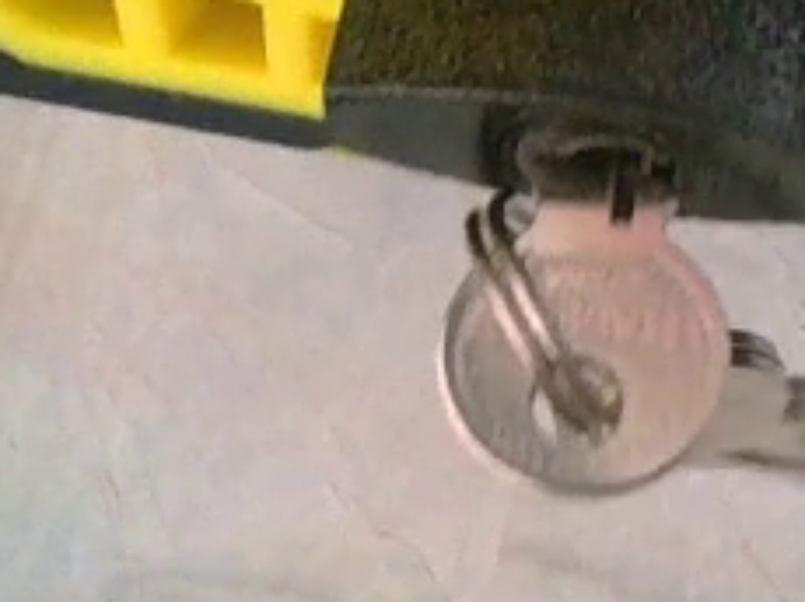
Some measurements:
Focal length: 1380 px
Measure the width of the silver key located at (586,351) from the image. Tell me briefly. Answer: The silver key located at (586,351): about 1.8 cm.
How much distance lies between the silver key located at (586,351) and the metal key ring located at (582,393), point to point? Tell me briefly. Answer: roughly 0.3 cm
